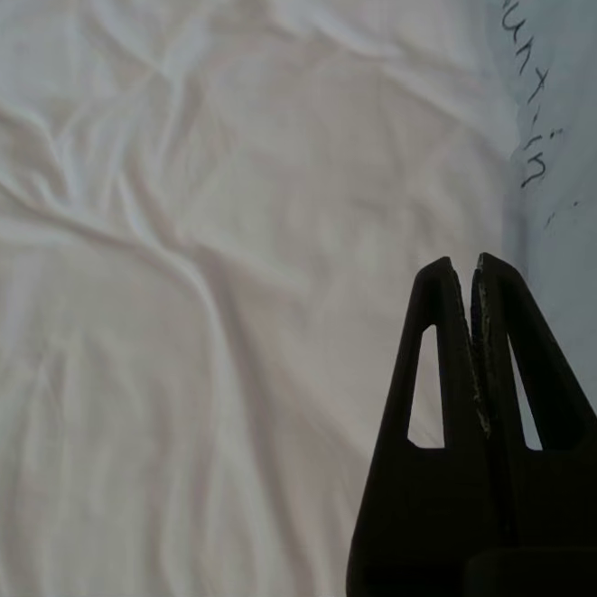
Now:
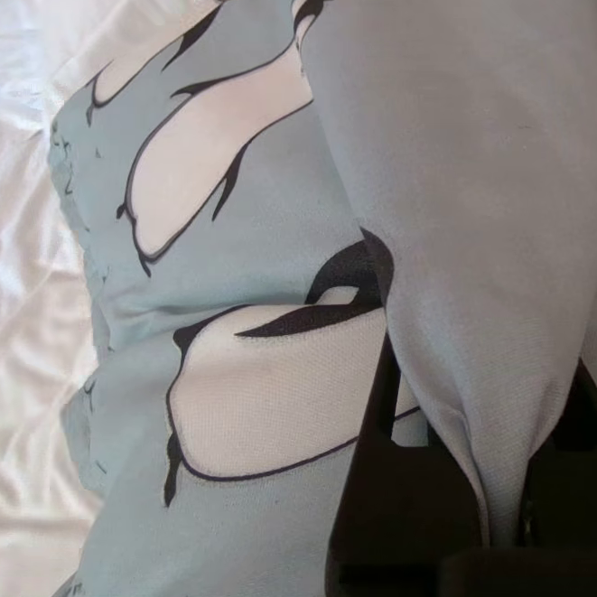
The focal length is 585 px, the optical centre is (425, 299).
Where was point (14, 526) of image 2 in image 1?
[59, 222]
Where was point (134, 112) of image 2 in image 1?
out of view
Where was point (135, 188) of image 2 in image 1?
out of view
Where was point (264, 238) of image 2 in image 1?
out of view
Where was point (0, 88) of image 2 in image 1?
out of view
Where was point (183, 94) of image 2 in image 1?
out of view
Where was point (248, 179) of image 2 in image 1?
out of view
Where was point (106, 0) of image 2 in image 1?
out of view
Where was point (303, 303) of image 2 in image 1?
out of view
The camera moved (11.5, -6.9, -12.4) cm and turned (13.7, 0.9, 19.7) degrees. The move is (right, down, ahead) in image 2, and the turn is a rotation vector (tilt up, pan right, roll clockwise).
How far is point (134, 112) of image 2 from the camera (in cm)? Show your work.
Same point in image 1: out of view, so can't triangulate
Estimated depth ~ 24.1 cm
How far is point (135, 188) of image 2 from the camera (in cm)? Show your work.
Same point in image 1: out of view, so can't triangulate
Estimated depth ~ 22.2 cm
